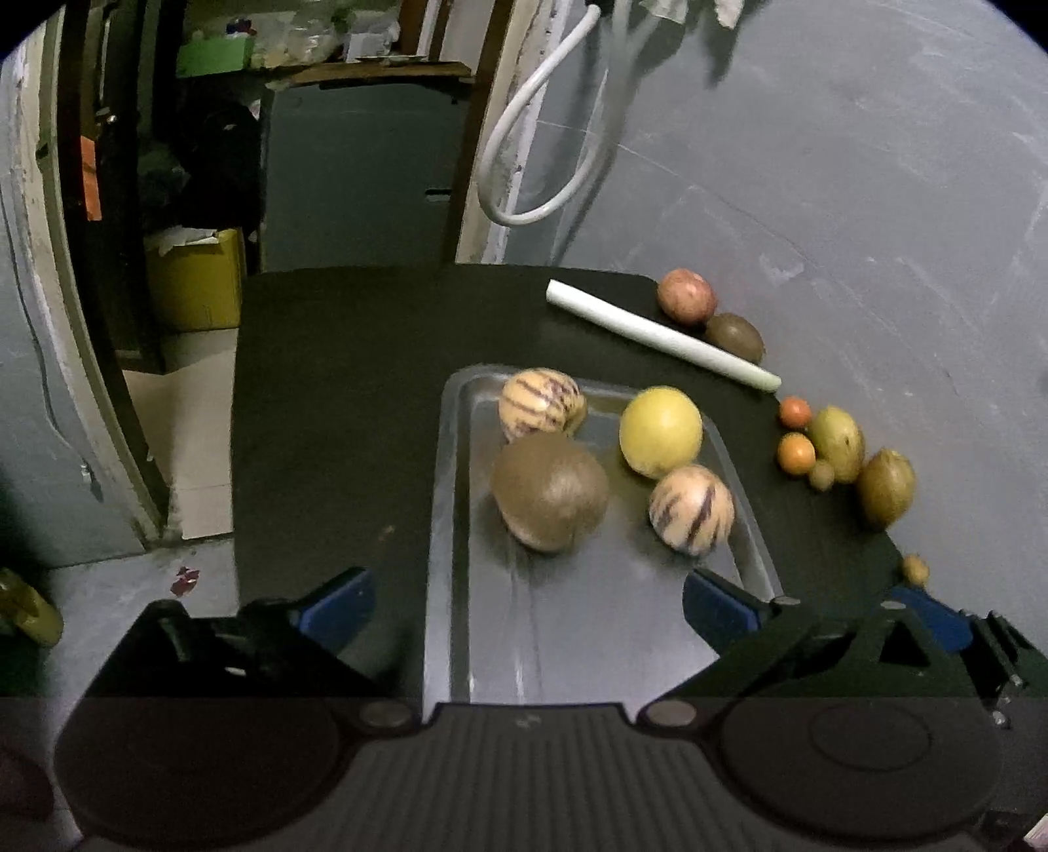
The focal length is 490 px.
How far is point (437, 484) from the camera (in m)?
0.26
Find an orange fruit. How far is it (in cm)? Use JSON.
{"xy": [794, 453], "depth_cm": 35.0}
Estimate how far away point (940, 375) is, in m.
0.29
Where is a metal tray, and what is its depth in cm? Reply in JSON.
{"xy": [583, 625], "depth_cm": 23.7}
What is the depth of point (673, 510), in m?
0.26
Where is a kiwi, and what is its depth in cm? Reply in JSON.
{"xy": [547, 486], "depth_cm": 23.7}
